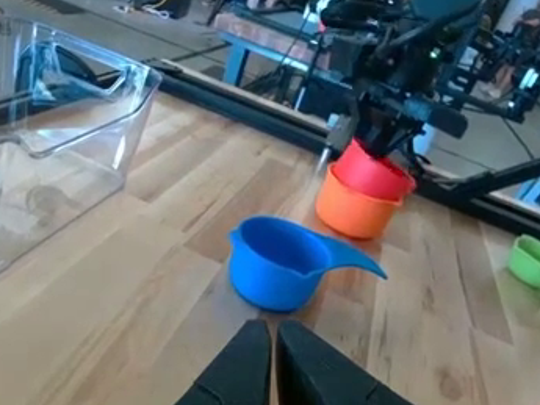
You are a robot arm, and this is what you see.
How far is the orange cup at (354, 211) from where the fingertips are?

The fingertips are 0.425 m from the orange cup at (354, 211).

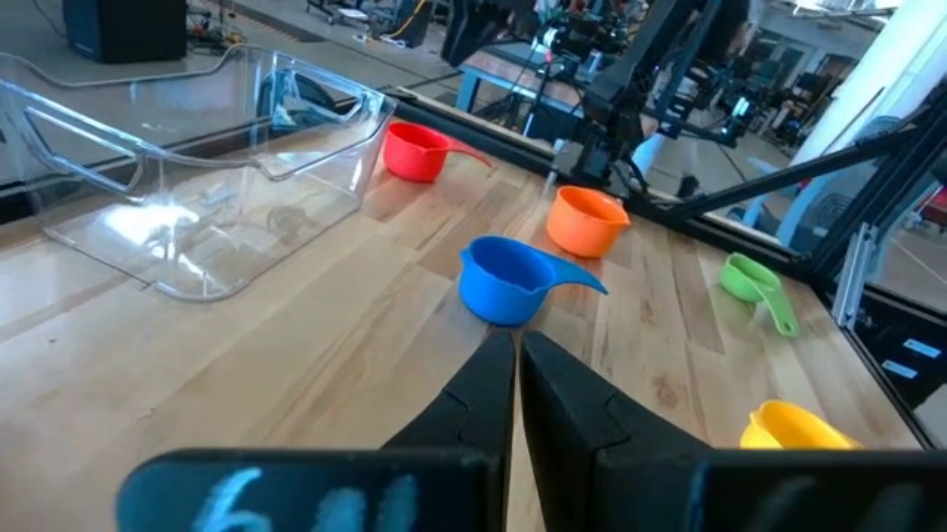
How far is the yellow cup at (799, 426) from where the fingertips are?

The fingertips are 0.343 m from the yellow cup at (799, 426).

